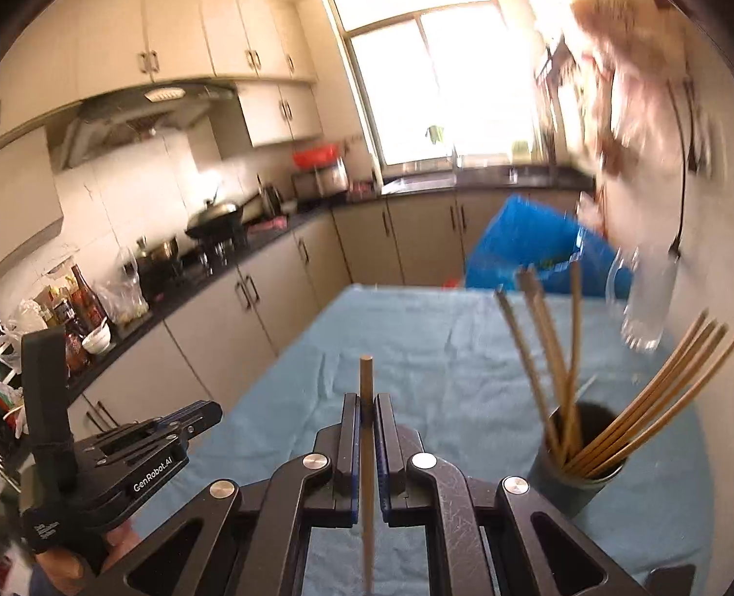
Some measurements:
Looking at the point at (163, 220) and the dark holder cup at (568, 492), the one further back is the point at (163, 220).
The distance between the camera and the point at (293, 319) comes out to 145.1 cm.
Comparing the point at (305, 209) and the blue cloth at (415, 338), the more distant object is the point at (305, 209).
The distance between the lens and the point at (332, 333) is 56.6 cm.
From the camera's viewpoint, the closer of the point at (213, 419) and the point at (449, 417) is the point at (213, 419).
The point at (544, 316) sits 19.1 cm from the camera.
